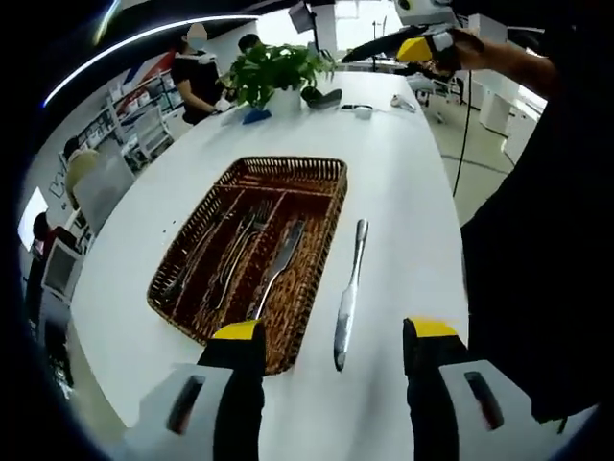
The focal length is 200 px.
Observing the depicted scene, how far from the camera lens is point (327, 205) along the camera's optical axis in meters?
0.32

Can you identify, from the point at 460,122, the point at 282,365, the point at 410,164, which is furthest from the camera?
the point at 460,122

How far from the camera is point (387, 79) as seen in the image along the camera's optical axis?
3.723 feet

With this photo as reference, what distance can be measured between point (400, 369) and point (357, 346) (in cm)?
6.3

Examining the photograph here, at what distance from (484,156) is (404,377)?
2.48 metres

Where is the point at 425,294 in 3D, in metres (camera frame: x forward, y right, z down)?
(0.244, 0.137, 0.081)

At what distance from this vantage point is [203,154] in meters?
0.58

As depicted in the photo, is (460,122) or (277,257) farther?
(460,122)

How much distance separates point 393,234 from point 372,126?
42.4 centimetres

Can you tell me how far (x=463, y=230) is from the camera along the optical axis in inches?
11.89

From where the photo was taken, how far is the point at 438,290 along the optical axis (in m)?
0.24

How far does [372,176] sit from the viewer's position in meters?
0.40

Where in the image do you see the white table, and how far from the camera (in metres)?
(403, 173), 0.399 metres

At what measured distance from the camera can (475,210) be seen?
1.20m

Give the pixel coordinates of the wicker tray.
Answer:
(320, 230)

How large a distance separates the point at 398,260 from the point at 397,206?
0.11 m

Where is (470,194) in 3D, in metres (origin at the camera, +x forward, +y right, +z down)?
(1.296, 1.170, -0.328)

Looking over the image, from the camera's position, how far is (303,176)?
404 millimetres

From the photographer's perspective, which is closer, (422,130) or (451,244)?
(451,244)
